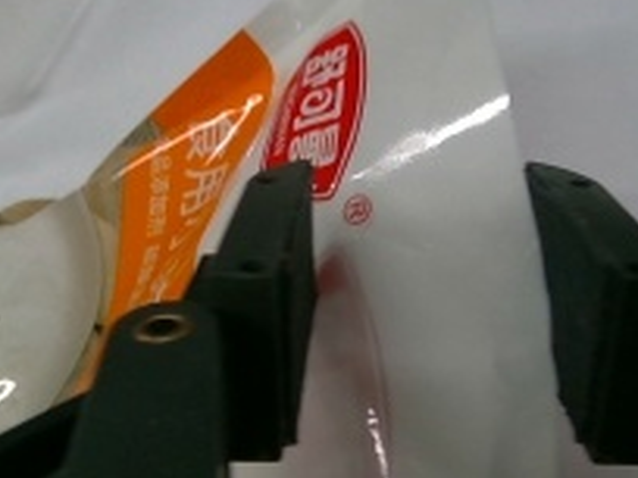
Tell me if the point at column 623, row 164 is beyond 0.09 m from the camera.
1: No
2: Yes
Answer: 2
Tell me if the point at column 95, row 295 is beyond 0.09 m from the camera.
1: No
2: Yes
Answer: 2
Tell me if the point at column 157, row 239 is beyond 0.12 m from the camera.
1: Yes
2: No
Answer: 1
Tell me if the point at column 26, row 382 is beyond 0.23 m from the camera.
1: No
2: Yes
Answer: 1
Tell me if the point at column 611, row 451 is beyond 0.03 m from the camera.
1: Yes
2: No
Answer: 1
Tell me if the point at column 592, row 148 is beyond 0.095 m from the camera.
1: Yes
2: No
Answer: 1
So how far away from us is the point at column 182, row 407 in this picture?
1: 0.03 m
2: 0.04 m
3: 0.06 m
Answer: 3
